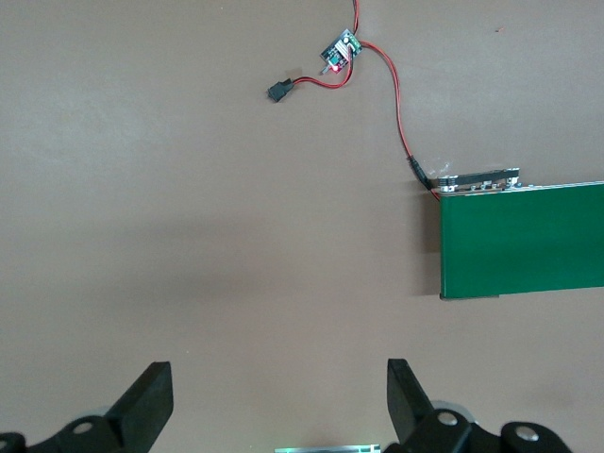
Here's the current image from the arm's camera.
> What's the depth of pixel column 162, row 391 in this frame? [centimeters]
14.1
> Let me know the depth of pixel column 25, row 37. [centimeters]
52.9
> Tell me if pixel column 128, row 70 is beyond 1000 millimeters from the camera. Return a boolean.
False
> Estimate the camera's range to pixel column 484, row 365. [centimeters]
62.6
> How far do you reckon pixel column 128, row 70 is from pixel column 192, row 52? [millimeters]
99
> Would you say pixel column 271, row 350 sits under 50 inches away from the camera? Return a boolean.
True
